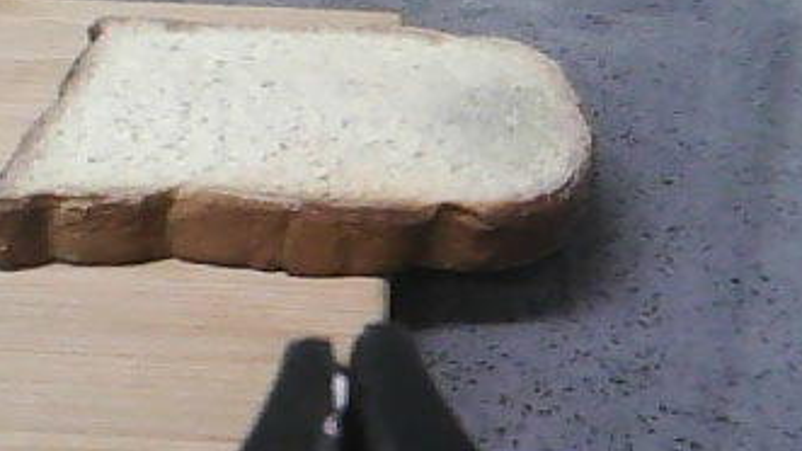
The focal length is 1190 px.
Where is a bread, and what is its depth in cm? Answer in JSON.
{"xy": [299, 139], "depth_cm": 29.1}
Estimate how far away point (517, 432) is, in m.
0.24
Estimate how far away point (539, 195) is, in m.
0.27
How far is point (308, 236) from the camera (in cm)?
26.2
